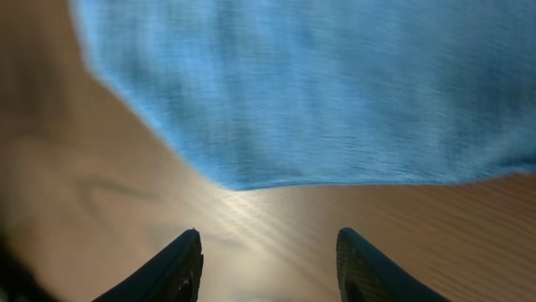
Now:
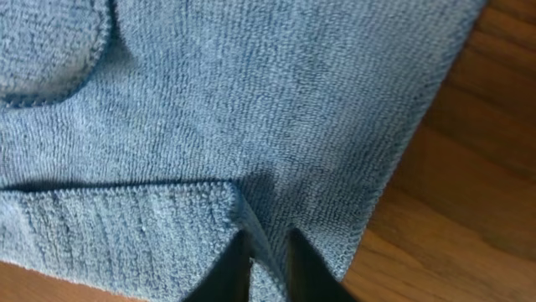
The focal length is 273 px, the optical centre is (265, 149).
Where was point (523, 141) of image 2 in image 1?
out of view
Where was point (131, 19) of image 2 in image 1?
out of view
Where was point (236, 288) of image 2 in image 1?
on the gripper
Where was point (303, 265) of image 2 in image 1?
on the gripper
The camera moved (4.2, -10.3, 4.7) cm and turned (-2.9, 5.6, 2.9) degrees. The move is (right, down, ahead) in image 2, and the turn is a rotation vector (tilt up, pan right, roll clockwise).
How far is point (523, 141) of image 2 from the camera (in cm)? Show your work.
In image 1: out of view, so can't triangulate
Estimated depth ≈ 8.8 cm
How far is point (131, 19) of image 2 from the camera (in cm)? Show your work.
In image 1: out of view, so can't triangulate
Estimated depth ≈ 9.2 cm
